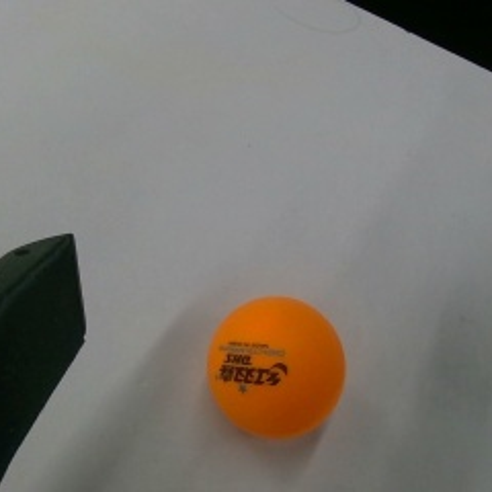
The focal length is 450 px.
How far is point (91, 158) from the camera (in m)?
0.183
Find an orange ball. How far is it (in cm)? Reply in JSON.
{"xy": [273, 357], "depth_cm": 11.3}
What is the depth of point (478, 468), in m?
0.146
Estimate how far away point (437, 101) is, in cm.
24.5
